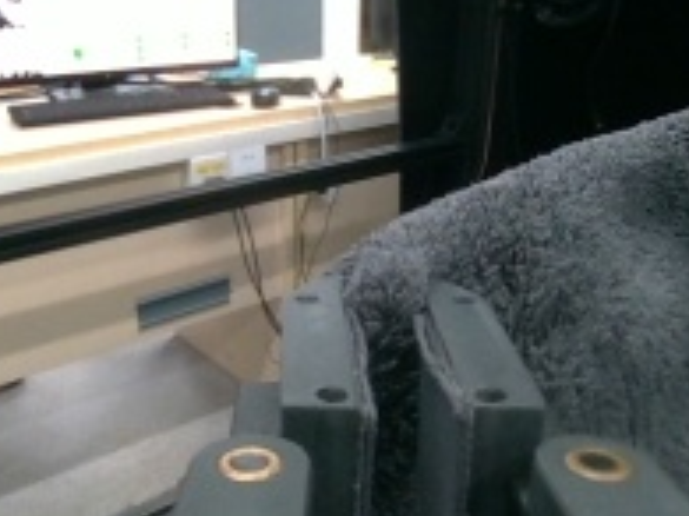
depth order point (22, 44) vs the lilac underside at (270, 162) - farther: No lilac underside in this image
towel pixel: (591, 284)
